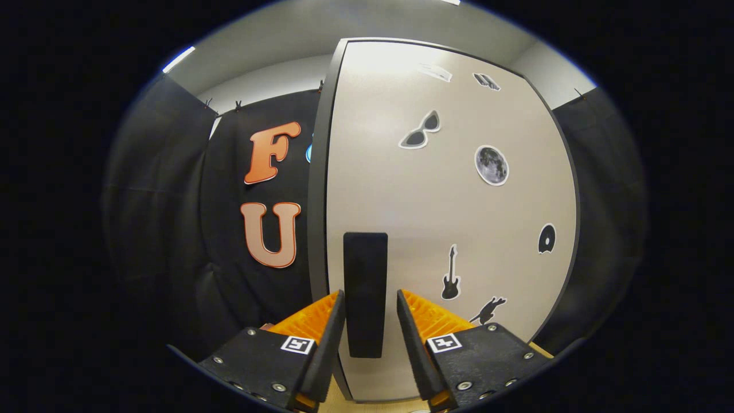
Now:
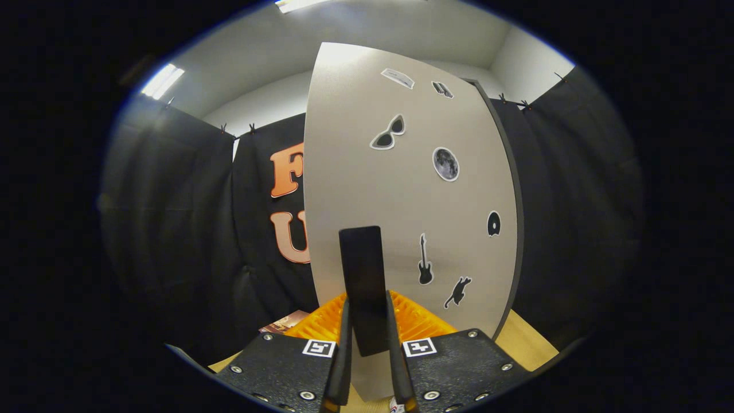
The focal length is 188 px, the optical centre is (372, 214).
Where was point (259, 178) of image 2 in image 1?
[235, 160]
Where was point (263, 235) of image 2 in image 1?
[231, 229]
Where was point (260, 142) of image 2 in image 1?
[244, 121]
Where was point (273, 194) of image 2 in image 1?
[246, 180]
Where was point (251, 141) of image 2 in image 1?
[234, 120]
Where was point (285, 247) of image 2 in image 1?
[255, 245]
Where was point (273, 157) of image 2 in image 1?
[253, 137]
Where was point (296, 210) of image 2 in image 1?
[271, 202]
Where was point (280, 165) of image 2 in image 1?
[260, 146]
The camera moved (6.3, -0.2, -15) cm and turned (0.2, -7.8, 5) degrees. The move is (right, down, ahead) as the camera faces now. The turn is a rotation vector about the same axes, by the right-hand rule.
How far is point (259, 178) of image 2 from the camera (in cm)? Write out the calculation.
Same point in image 1: (235, 160)
Lens distortion: too large to triangulate
Estimated depth ≈ 93.2 cm
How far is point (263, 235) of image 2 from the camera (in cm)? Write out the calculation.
Same point in image 1: (231, 229)
Lens distortion: too large to triangulate
Estimated depth ≈ 90.2 cm
